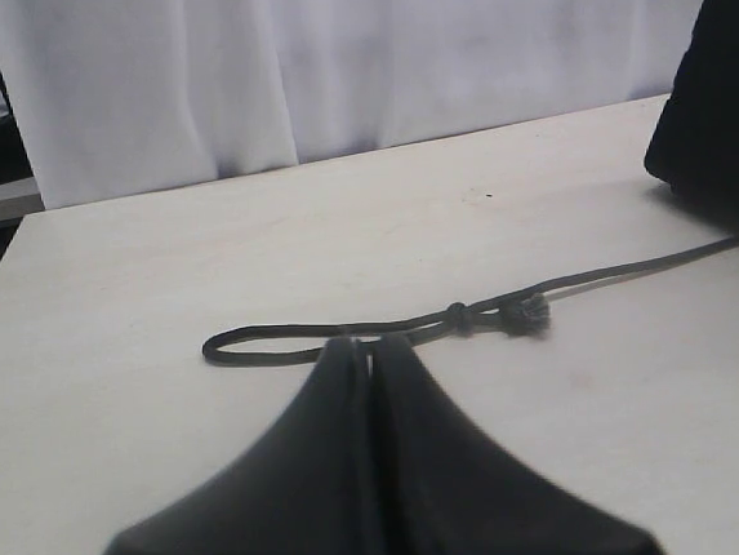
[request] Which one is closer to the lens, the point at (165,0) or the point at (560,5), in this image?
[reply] The point at (165,0).
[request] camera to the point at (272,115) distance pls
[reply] 24.0 in.
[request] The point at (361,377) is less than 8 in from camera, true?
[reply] Yes.
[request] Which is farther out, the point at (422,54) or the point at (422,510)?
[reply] The point at (422,54).
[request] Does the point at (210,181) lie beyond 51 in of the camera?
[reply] No.
